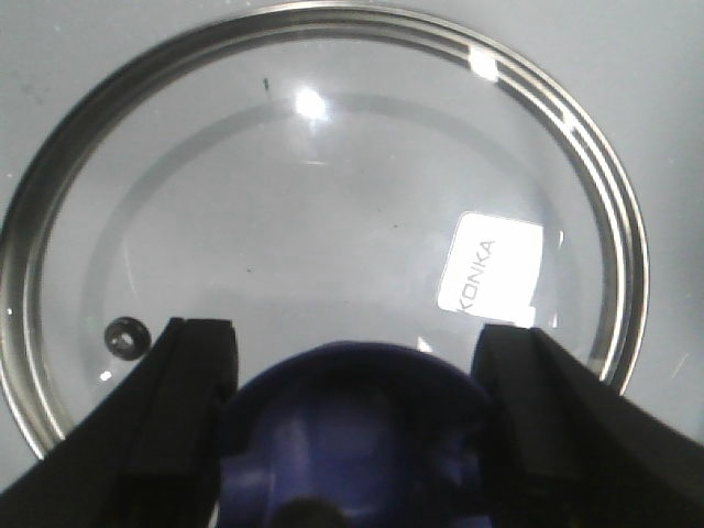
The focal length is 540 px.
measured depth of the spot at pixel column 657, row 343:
19.0 centimeters.
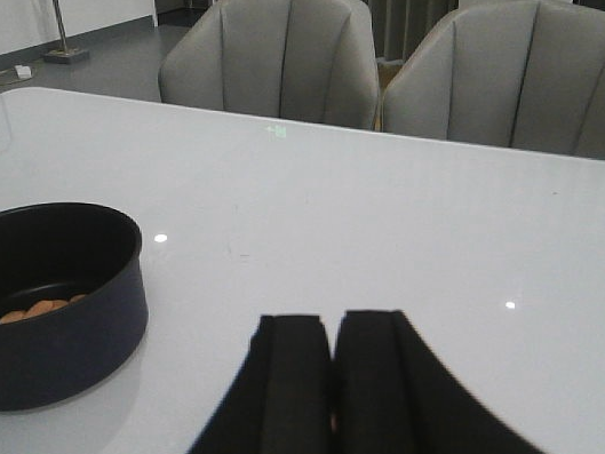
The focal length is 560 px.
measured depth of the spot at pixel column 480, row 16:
104.7 centimeters.
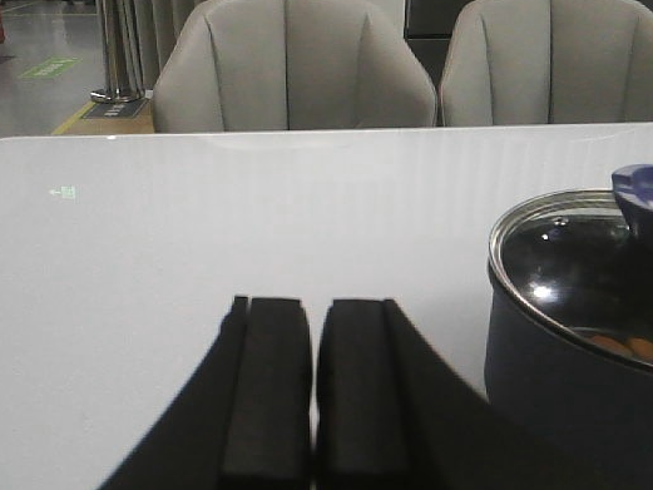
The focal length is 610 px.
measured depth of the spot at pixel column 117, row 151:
76.9 centimeters.
